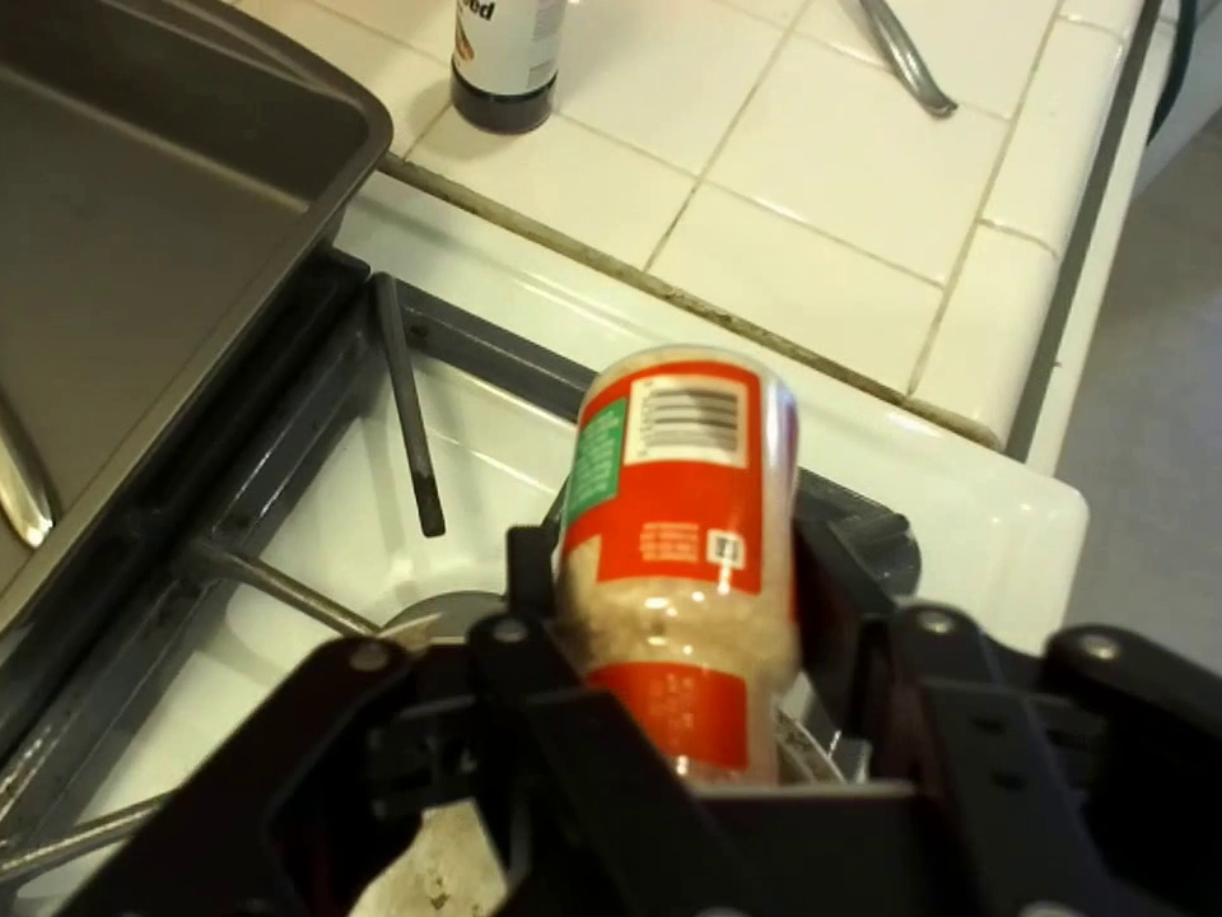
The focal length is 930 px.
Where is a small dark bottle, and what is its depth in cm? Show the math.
Position in the image: (505, 36)
Edges: (452, 66), (556, 66)
Size in the image = 556 - 452 = 104 px
Real size ≈ 4.2 cm
Depth = focal length × real size / size in the image = 930 × 4.2 / 104 = 37.6 cm
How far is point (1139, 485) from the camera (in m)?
1.38
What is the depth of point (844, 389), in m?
0.36
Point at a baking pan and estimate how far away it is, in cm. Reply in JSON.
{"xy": [161, 148], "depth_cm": 35.8}
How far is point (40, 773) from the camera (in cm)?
27.8
